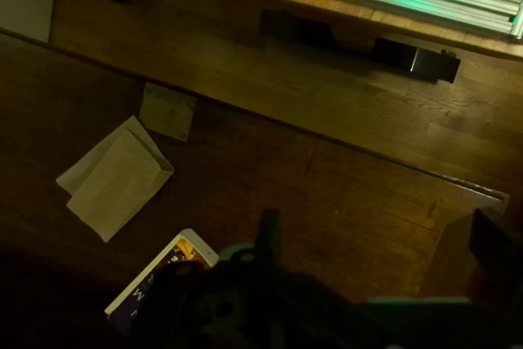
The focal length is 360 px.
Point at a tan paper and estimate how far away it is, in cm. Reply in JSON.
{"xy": [119, 175], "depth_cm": 54.0}
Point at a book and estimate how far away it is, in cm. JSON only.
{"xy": [186, 248], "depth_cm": 52.0}
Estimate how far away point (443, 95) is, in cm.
123.4
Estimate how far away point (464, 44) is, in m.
0.460
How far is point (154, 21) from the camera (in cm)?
133.8
